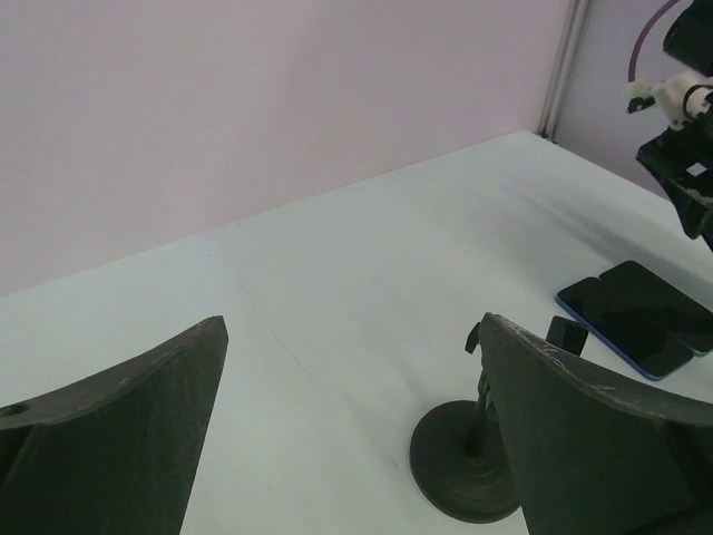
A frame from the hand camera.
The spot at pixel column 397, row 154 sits 30.8in from the camera.
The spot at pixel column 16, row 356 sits 20.7in from the camera.
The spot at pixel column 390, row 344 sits 20.7in from the camera.
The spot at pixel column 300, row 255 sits 25.8in from the camera.
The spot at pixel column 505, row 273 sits 24.1in from the camera.
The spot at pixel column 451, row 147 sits 33.1in from the camera.
